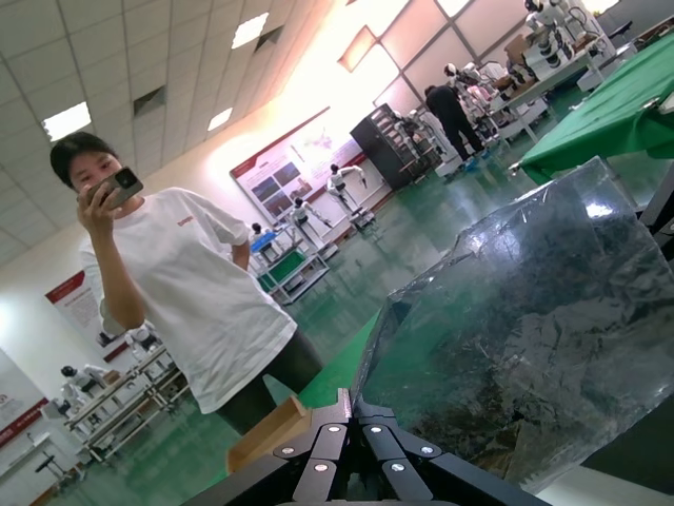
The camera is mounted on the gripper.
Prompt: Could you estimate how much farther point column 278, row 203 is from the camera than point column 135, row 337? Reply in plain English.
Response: The camera's distance to point column 278, row 203 is greater than its distance to point column 135, row 337 by 1.70 m.

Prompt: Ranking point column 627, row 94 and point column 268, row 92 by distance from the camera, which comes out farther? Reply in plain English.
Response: Looking at point column 627, row 94 and point column 268, row 92, the one further back is point column 268, row 92.

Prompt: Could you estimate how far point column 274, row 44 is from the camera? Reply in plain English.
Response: Looking through the camera, point column 274, row 44 is about 7.11 m away.

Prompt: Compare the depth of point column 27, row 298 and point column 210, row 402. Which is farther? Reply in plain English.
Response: Of point column 27, row 298 and point column 210, row 402, the one farther from the camera is point column 27, row 298.

